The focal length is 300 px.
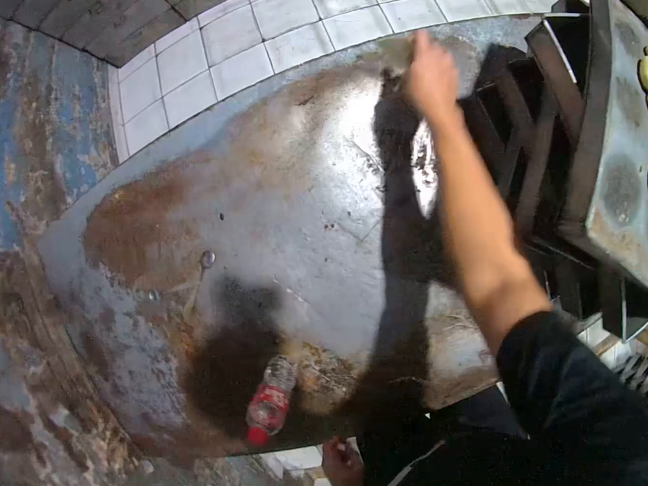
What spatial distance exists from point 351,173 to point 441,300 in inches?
11.82

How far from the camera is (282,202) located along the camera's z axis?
1.787 ft

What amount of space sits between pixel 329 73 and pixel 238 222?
333 mm

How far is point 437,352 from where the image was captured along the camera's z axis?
0.561 m

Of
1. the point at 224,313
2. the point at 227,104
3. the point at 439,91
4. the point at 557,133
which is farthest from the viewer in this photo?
the point at 224,313

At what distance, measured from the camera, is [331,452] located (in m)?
0.482

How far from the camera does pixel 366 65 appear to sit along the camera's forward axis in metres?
0.502

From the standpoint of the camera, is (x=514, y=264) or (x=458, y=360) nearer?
(x=514, y=264)

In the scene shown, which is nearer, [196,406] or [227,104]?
[227,104]

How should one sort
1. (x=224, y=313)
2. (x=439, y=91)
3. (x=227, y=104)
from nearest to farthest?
(x=439, y=91)
(x=227, y=104)
(x=224, y=313)

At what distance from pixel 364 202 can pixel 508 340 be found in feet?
1.178

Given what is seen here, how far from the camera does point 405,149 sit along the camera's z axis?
1.712 feet

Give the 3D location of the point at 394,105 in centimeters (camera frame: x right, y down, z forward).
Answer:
(12.6, -25.8, 51.0)

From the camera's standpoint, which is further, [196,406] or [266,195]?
[196,406]

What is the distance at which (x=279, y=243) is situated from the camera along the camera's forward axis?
0.555 meters

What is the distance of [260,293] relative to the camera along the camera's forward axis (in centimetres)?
57.2

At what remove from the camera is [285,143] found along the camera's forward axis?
20.90 inches

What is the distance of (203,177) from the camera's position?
544mm

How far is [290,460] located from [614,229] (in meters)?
1.913

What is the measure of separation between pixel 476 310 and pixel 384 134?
0.361 meters

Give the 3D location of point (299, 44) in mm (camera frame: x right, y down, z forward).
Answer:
(-140, -909, 1169)

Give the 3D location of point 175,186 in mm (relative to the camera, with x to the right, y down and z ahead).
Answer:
(-305, -109, 550)

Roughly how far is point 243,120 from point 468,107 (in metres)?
0.445
